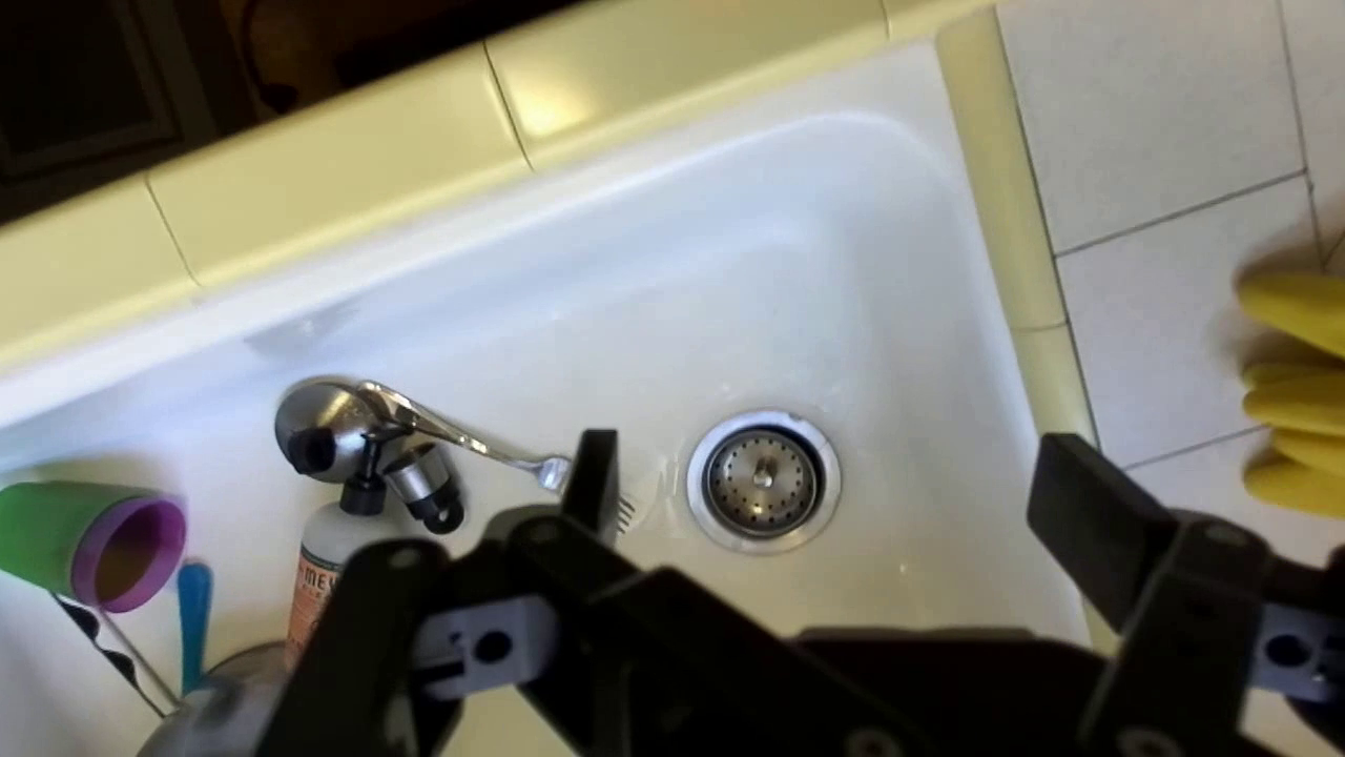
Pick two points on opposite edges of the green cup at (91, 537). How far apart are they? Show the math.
True span ≈ 8.4 cm
Endpoints: (85, 607), (96, 483)
Apparent span = √((96 - 85)² + (607 - 483)²) = 124 px
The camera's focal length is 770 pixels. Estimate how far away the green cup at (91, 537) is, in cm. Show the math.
Depth = focal length · true span / apparent span = 770 · 8.4 / 124 = 52.2 cm
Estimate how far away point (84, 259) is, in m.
0.357
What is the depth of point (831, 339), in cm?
51.4
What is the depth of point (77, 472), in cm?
54.8
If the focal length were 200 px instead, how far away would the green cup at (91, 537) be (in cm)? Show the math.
Depth = focal length · true span / apparent span = 200 · 8.4 / 124 = 13.5 cm
